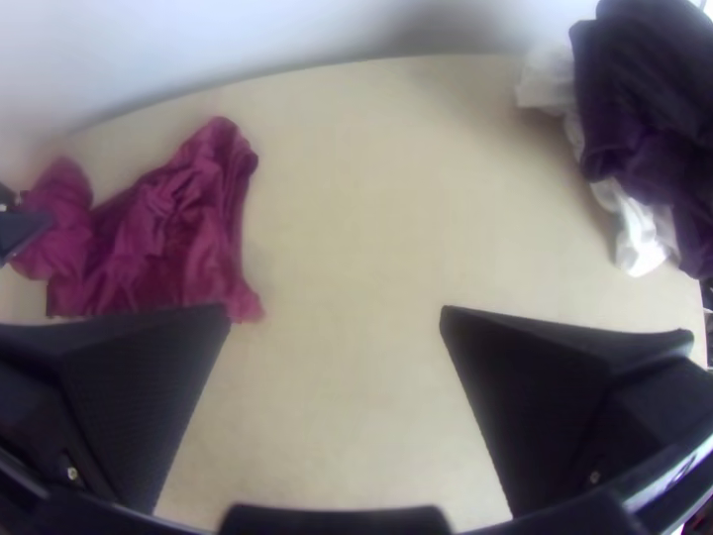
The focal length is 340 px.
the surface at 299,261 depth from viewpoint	0.324 m
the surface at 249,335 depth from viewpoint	0.310 m
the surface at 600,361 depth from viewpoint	0.046 m
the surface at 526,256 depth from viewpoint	0.288 m
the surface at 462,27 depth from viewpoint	0.438 m
